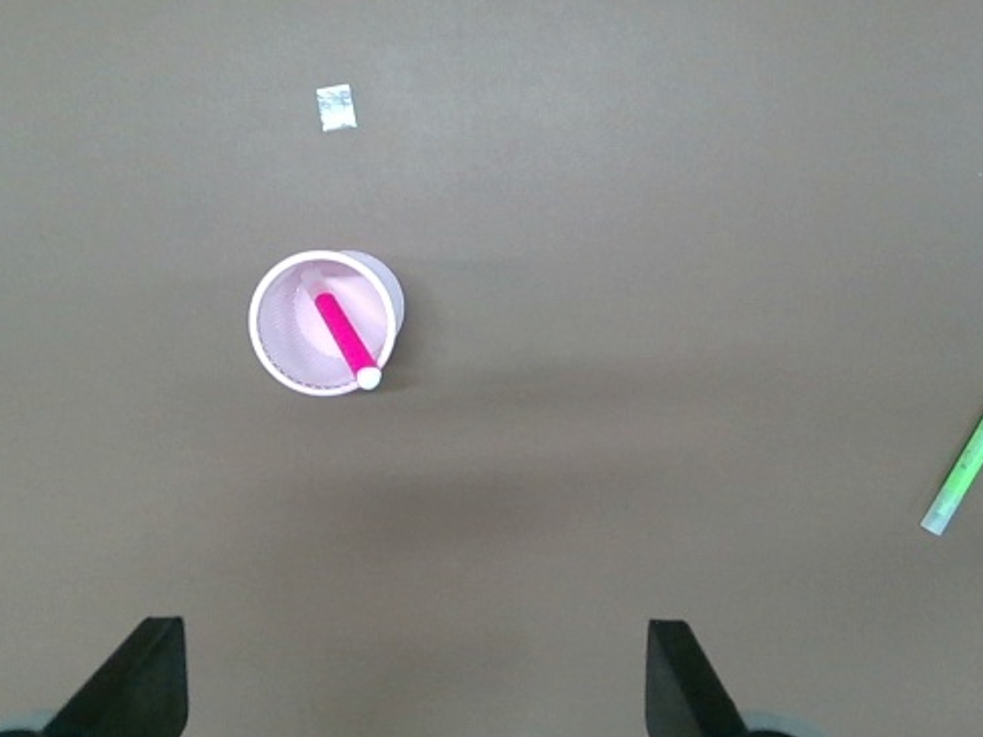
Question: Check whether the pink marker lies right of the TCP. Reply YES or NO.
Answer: NO.

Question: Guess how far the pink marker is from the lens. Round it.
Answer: The pink marker sits about 0.50 m away.

